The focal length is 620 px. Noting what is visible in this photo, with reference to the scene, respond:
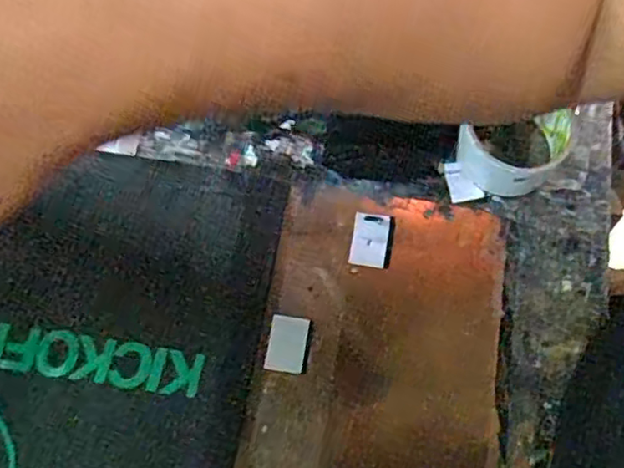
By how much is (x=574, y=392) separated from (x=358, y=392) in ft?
0.497

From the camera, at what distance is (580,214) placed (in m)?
0.471

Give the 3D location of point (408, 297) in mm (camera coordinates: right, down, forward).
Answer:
(74, 49, 461)

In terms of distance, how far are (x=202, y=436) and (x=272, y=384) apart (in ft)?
0.190

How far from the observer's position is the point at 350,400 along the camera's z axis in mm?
438

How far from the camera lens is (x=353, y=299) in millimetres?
461

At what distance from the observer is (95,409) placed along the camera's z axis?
438 mm

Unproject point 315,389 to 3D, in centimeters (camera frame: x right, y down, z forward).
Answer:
(0.4, 11.1, 44.1)

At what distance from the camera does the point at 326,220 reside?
483 mm

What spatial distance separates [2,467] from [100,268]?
0.473 ft

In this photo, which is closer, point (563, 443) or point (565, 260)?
point (563, 443)

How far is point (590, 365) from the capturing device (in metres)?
0.420

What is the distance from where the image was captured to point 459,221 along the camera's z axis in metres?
0.478

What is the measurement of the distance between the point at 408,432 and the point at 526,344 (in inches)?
4.22

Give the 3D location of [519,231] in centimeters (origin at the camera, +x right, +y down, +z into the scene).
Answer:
(16.3, -0.2, 47.1)

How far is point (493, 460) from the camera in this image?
0.414 meters

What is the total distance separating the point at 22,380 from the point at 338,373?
217mm

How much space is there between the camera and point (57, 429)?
437mm

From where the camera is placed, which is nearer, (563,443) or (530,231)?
(563,443)

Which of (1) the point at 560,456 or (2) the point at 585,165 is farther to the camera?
(2) the point at 585,165

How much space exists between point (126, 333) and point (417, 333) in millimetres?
207
